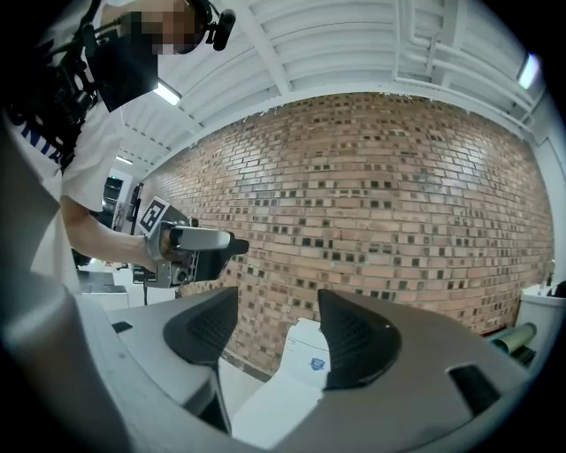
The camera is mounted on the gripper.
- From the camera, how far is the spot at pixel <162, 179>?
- It's about 214.4 centimetres away.
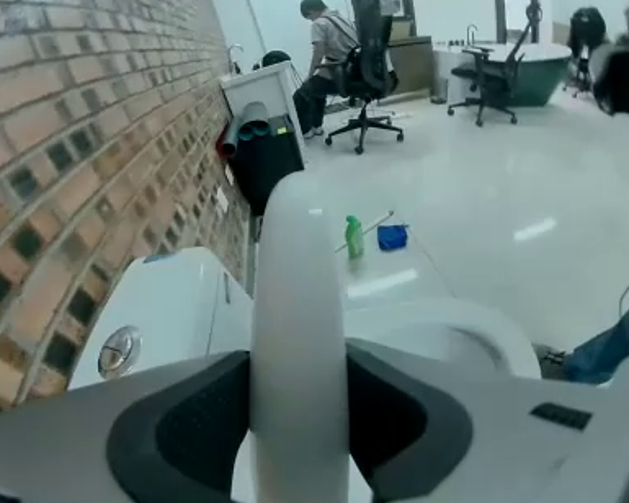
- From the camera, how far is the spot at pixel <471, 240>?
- It's about 109.3 centimetres away.
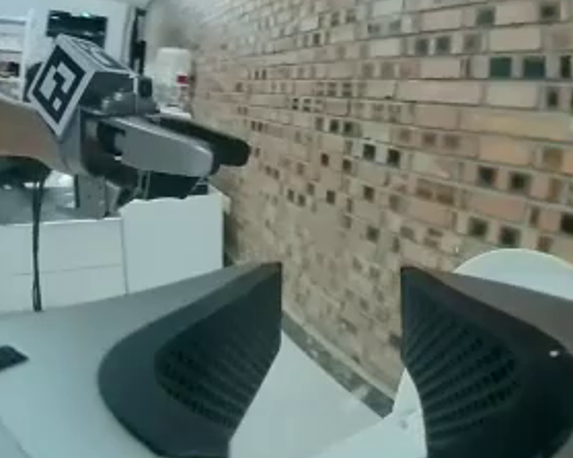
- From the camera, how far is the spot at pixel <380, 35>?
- It's about 71.7 centimetres away.
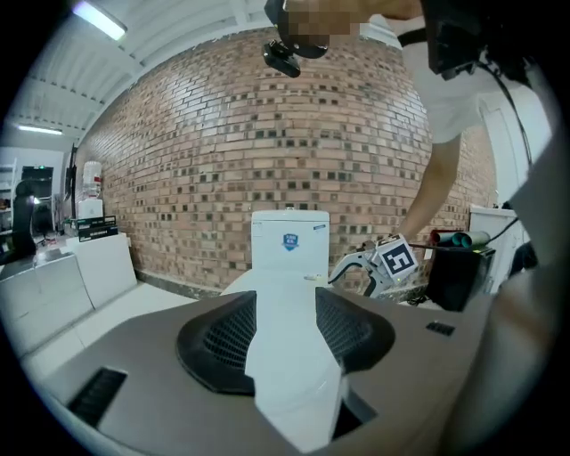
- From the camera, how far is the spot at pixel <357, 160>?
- It's about 68.8 centimetres away.
